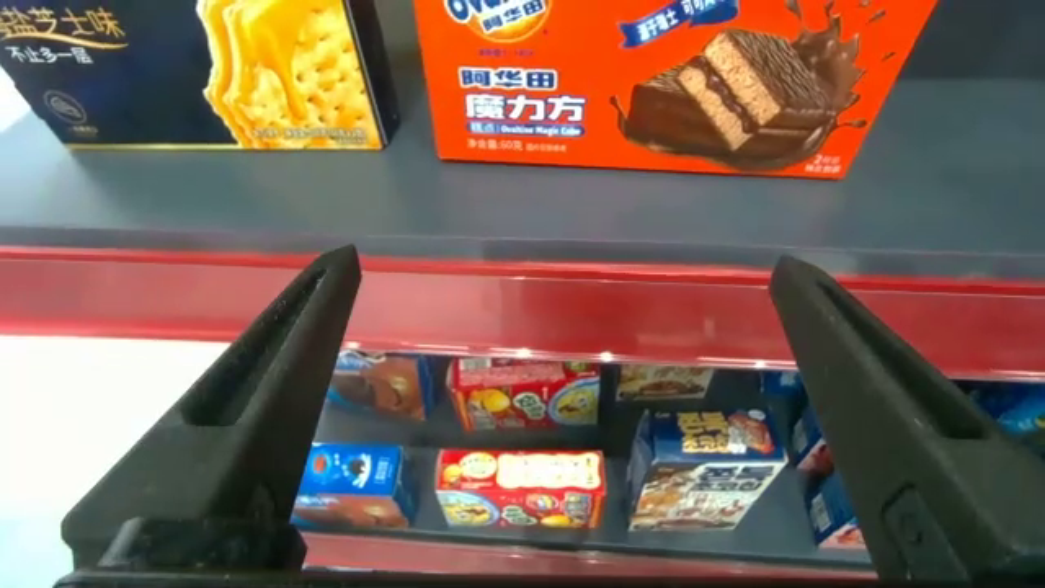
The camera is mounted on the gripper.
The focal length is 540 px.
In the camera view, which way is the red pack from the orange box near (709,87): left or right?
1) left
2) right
1
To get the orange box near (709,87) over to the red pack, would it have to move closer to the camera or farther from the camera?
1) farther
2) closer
1
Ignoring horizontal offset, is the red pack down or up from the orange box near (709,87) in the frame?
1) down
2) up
1
